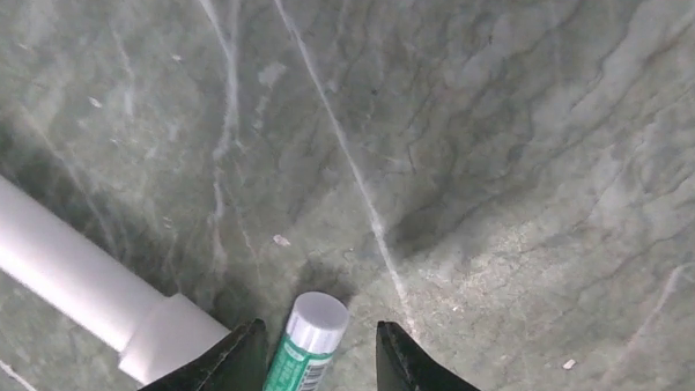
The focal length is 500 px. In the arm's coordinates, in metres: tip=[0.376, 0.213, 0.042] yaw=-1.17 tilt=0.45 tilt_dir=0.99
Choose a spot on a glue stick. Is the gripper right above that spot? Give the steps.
Glue stick: pixel (319, 315)
Spot straight below the gripper: (348, 279)
Error right in the image ≈ -0.006 m
Error up in the image ≈ -0.007 m
Image right, in the arm's axes = (cos(yaw), sin(yaw)) = (cos(-1.17), sin(-1.17)) = (0.390, -0.921)
Image up, in the arm's axes = (-sin(yaw), cos(yaw)) = (0.921, 0.390)
Move = error right × image right + error up × image up = -0.006 × (0.390, -0.921) + (-0.007) × (0.921, 0.390) = (-0.009, 0.003) m
Goal = tip + move = (0.376, 0.213) + (-0.009, 0.003) = (0.367, 0.216) m
Length of the move = √((-0.009)² + 0.003²) = 0.009 m
Lined up (within 0.02 m)? 0.009 < 0.02, so yes
